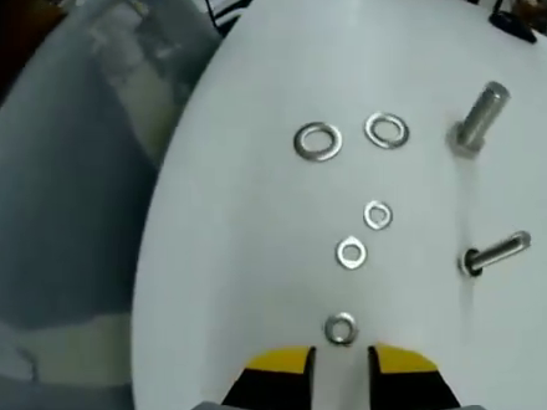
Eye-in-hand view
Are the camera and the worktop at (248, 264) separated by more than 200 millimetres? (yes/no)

no

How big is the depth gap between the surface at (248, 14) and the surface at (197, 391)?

187 millimetres

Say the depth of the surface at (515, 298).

113 millimetres

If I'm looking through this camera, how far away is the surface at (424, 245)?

144 millimetres

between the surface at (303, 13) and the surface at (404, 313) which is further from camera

the surface at (303, 13)

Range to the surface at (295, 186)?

178 millimetres

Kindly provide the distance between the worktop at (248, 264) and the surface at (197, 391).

93 millimetres

